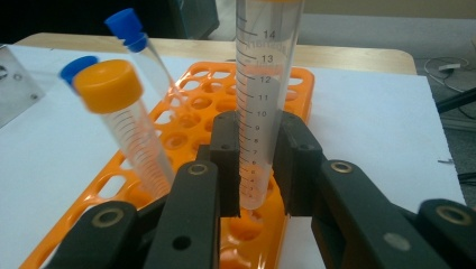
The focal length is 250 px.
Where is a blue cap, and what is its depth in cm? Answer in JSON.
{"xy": [122, 22], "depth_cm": 13.1}
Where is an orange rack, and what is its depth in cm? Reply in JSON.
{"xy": [252, 232], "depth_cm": 12.2}
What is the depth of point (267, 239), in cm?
11.9
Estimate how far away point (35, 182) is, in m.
0.23
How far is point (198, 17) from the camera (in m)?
1.72
